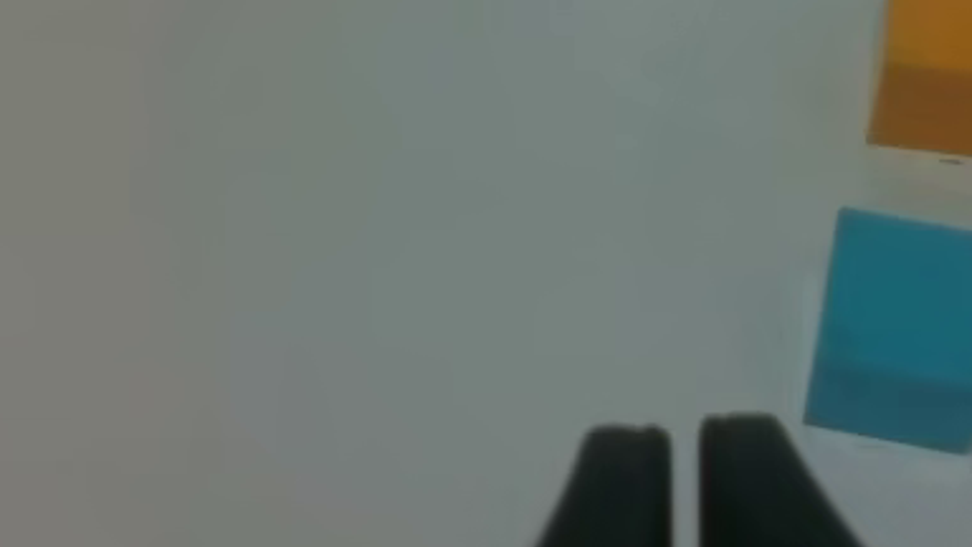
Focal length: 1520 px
The left/right displacement of the orange cube relative to the tool tip is 9 cm right.
Measured along the approach axis, the fingertips are short of the orange cube by 27 cm.
The cyan-blue block @ x=909, y=338 sits 24 cm from the gripper's fingertips.
